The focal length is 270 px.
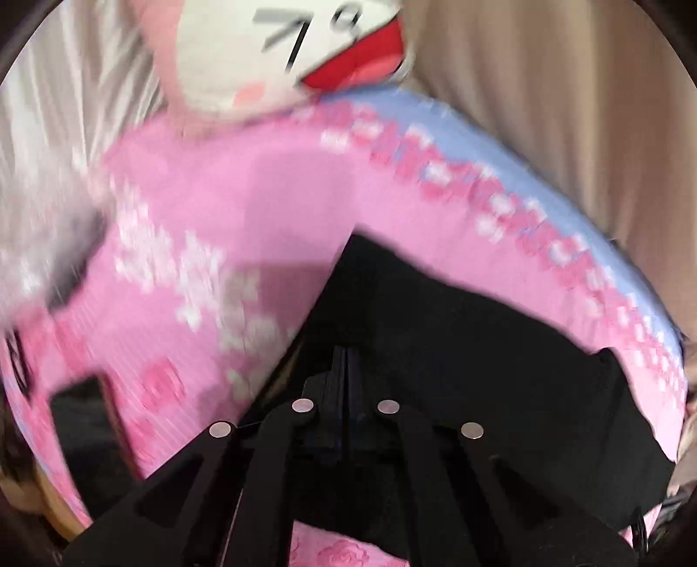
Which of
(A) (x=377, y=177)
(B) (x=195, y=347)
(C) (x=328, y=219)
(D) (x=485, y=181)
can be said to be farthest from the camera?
(D) (x=485, y=181)

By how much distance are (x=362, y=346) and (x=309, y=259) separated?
3.27 inches

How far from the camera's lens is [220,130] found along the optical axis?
0.875ft

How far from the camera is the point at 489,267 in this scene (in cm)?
25.2

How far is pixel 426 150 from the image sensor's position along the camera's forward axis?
1.088 feet

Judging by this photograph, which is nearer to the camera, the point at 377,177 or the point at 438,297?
the point at 438,297

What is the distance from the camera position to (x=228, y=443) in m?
0.06

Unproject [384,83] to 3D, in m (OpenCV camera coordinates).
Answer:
(0.059, -0.314, 0.332)

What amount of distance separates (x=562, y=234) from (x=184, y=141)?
22.46 inches

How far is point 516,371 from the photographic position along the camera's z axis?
183 mm

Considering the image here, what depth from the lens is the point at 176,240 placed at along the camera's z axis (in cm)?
19.8

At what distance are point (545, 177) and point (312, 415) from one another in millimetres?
487

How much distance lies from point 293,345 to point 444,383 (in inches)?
4.26

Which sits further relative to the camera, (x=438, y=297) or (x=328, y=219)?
(x=328, y=219)

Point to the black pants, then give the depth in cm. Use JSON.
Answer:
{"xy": [479, 349], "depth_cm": 18.7}

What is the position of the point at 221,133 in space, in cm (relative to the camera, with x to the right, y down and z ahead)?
(-15.7, -18.9, 27.1)

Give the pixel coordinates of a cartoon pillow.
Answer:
[279,48]

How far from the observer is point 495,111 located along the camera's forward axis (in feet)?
1.00

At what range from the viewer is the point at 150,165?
23.8 centimetres
